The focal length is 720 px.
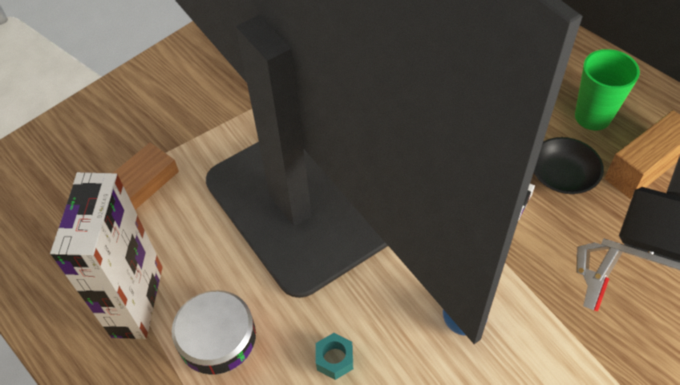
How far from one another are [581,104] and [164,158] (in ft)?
1.73

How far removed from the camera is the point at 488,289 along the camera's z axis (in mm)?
538

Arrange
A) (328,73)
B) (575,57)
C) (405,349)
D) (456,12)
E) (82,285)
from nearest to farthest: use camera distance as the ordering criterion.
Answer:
(456,12) < (328,73) < (82,285) < (405,349) < (575,57)

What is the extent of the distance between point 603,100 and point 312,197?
372mm

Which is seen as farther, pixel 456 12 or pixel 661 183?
pixel 661 183

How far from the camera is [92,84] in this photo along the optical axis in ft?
3.29

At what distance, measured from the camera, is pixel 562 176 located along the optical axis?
2.888ft

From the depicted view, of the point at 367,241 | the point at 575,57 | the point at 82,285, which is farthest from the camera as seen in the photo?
the point at 575,57

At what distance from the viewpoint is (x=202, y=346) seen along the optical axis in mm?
735

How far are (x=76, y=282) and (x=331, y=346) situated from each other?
0.27 metres

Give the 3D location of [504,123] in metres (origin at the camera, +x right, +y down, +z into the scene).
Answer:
(0.094, -0.039, 0.408)

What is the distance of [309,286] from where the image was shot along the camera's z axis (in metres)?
0.80

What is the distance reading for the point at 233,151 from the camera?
92.4 cm

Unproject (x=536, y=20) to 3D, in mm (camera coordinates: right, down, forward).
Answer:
(94, -82, 341)

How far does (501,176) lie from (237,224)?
1.532 ft

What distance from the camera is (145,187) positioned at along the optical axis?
870 mm

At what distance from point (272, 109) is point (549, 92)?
0.36 metres

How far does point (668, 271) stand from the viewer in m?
0.81

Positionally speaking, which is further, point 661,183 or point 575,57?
point 575,57

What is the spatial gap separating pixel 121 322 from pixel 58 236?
14.4 cm

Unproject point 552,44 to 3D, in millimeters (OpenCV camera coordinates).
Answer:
(101, -70, 339)

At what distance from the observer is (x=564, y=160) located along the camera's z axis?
0.89m

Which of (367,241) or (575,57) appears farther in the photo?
(575,57)
